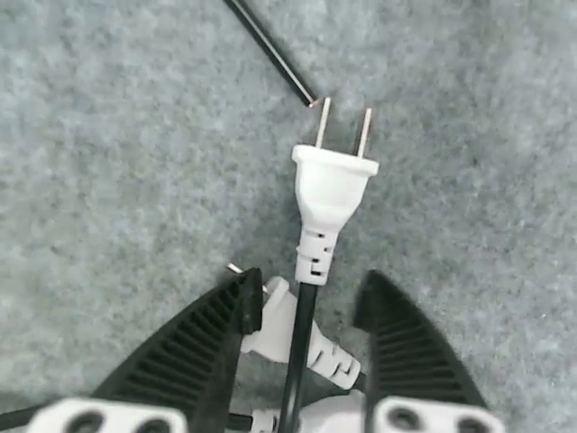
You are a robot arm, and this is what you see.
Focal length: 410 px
[INFO] further back: the white two-prong plug at (333, 185) or the spot at (546, 403): The spot at (546, 403).
[INFO] the spot at (44, 84) camera depth: 10.1 cm.
[INFO] distance from the spot at (44, 84) to the white two-prong plug at (333, 185): 7.6 cm.
[INFO] direct distance the spot at (168, 59)–the spot at (359, 260): 7.8 cm.
[INFO] depth reading for the spot at (230, 107): 11.0 cm.
[INFO] camera-to-spot at (151, 329) distance: 11.9 cm.
[INFO] the spot at (359, 260) depth estimate: 12.5 cm.
